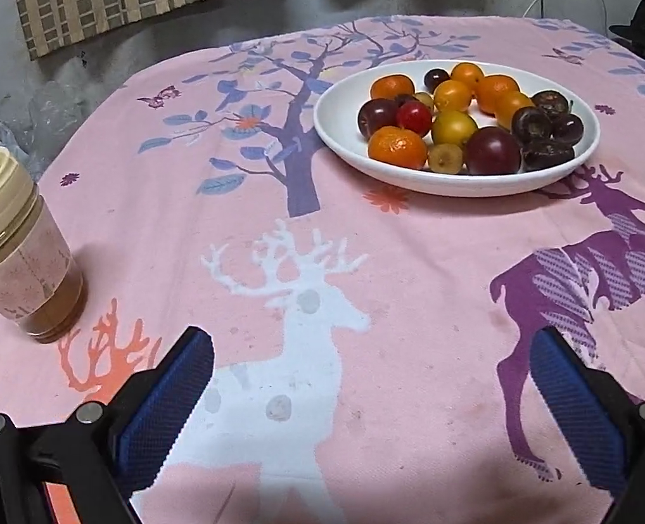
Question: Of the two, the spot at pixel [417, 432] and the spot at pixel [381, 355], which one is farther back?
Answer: the spot at pixel [381, 355]

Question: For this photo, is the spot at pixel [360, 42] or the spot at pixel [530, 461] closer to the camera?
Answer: the spot at pixel [530, 461]

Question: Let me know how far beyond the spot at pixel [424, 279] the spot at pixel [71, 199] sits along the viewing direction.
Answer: 4.7 in

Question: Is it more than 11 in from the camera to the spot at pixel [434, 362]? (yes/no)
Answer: no

